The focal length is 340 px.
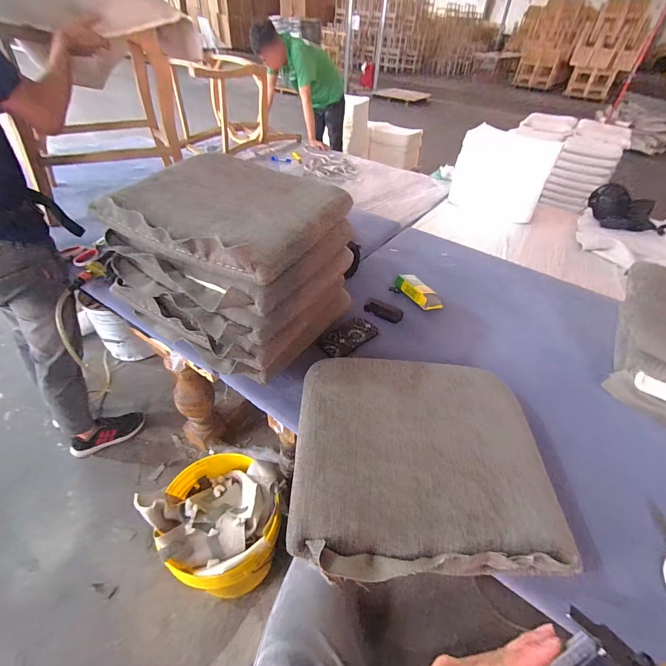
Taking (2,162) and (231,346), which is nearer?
(231,346)

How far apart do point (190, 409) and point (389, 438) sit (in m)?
0.89

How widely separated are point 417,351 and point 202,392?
0.78 metres

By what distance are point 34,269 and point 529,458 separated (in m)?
1.20

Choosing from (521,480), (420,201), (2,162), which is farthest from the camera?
(420,201)

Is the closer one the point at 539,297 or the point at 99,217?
the point at 99,217

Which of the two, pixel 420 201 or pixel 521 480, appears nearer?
pixel 521 480

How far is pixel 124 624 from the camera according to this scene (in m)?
1.00

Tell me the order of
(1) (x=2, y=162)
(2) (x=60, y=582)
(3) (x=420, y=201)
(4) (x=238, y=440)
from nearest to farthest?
(1) (x=2, y=162) < (2) (x=60, y=582) < (4) (x=238, y=440) < (3) (x=420, y=201)

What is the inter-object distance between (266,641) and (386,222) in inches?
52.23

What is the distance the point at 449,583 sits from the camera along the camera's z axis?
42.91 inches

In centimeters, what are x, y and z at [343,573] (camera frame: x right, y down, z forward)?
(1.5, 32.7, 46.4)

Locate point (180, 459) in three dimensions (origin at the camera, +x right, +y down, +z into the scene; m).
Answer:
(-0.601, 0.502, 1.349)

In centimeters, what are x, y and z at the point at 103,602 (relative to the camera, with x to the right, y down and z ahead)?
(-68.5, 80.5, 101.8)

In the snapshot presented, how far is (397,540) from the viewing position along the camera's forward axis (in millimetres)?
498

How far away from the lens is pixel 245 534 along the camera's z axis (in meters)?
0.90

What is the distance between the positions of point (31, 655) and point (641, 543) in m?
1.50

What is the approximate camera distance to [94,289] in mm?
950

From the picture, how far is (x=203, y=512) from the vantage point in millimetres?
928

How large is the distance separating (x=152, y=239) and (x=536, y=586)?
864mm

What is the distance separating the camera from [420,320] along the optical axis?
96.2 cm

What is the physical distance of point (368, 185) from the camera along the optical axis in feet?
6.76

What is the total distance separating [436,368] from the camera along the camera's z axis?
0.74 meters
